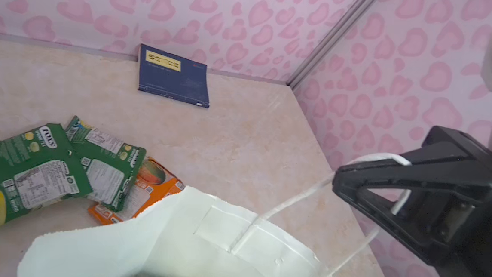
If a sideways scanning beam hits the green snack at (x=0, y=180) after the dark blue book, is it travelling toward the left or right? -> left
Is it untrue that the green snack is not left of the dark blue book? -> yes
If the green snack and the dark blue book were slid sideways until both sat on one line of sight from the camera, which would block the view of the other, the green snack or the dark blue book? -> the green snack
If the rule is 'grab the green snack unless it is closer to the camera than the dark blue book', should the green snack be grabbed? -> no
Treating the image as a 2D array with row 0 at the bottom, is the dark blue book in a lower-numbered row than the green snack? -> no
